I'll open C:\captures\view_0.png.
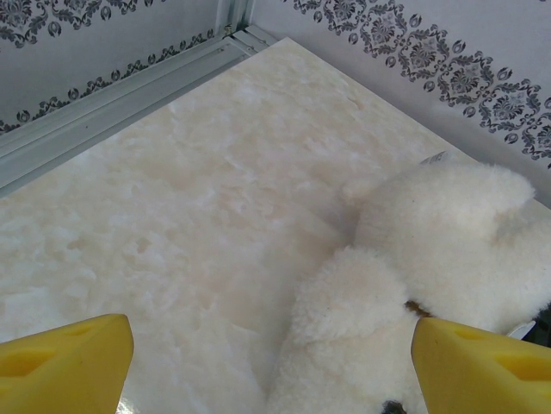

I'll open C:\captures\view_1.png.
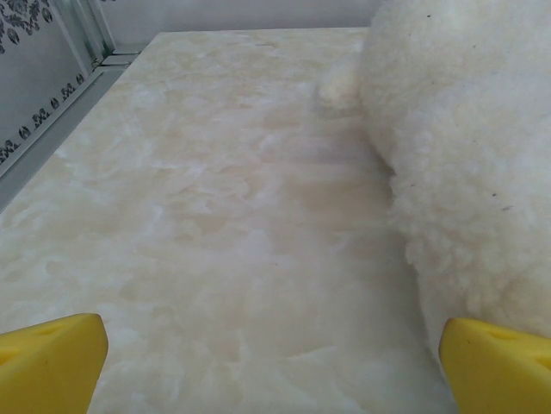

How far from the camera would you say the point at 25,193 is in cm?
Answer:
24.1 cm.
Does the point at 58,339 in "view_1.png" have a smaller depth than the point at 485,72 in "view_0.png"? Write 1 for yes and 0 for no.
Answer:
1
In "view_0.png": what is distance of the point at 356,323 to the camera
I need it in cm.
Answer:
17.5 cm.
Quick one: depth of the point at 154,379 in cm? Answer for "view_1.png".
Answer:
15.0 cm.
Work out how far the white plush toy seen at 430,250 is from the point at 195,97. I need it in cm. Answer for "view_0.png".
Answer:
29.6 cm.
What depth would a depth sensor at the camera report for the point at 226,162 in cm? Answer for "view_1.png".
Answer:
24.5 cm.
